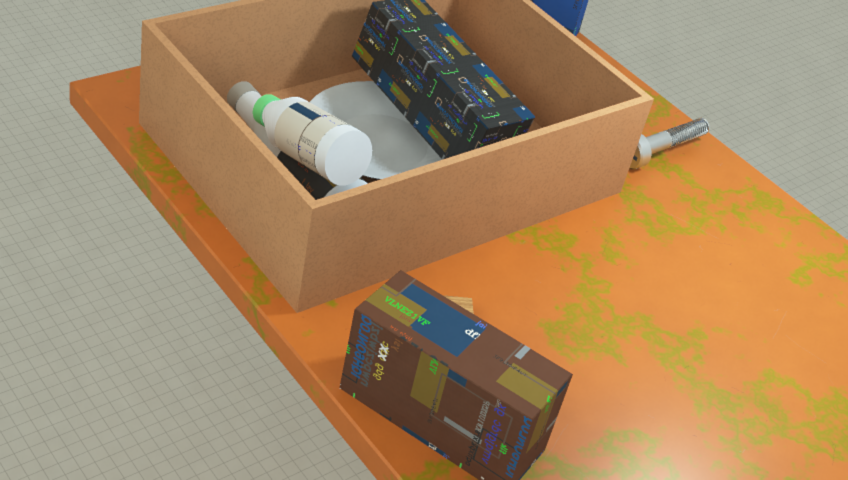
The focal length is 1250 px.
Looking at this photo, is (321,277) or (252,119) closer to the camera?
(321,277)

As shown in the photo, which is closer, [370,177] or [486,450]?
[486,450]

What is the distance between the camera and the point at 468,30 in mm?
1419

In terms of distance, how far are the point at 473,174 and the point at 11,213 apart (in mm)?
1378

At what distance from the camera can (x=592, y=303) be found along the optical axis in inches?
45.94

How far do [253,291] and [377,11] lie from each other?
343 mm

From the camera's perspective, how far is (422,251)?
1149mm

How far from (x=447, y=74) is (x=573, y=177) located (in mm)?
160

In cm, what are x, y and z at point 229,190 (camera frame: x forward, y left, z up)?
(112.8, 17.6, 4.5)

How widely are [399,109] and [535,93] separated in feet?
0.547

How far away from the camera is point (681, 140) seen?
4.475 ft

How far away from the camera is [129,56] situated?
2.678 metres

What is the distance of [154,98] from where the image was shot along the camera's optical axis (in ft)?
3.948

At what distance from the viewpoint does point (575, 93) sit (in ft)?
4.281

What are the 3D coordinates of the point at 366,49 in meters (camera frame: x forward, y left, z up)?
(1.300, 0.060, 0.199)

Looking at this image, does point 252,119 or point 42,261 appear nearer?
point 252,119

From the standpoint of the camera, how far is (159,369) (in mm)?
2035
